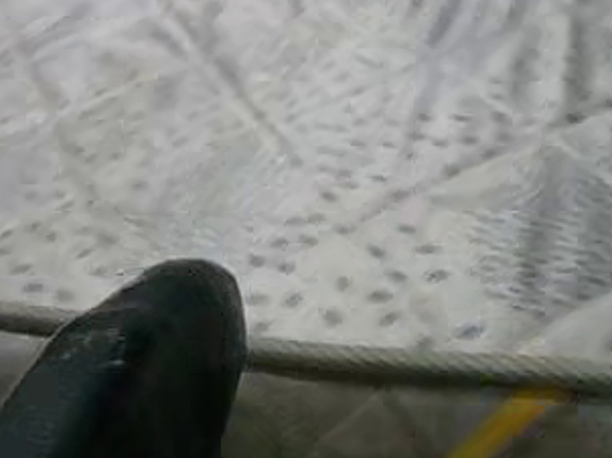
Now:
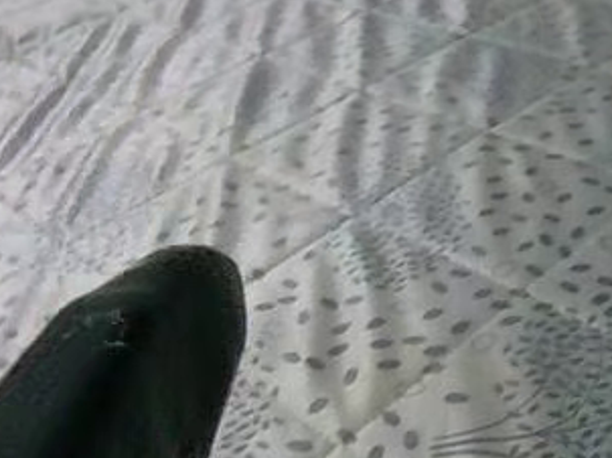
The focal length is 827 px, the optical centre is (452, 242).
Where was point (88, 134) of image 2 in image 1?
out of view
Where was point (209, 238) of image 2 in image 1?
[563, 70]
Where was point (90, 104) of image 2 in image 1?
out of view
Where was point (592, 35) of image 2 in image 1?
out of view
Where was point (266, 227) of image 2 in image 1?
out of view
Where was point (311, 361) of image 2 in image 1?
out of view
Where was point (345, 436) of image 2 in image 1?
out of view
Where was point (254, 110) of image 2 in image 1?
out of view
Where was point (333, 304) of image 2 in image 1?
out of view
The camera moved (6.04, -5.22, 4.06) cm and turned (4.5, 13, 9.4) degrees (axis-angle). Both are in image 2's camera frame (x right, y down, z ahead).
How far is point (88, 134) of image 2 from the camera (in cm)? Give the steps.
In image 1: out of view, so can't triangulate
Depth by eye ≈ 48.9 cm
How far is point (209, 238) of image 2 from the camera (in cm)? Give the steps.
In image 1: (563, 70)
Lens distortion: small
Without the rotation = (563, 70) rotated by (-4.5, -13, -9.4) degrees = (351, 137)
Shift in x = 351 - 209 = 142 px
Pixels from centre = 351 - 452 = -101 px
Depth = (focal length * move right - pixels from centre * move ahead) / shift = (827 * 6.04 - (-101) * 4.06) / 142 = (4995.08 - (-410.06)) / 142 = 5405.14 / 142 = 38.1 cm
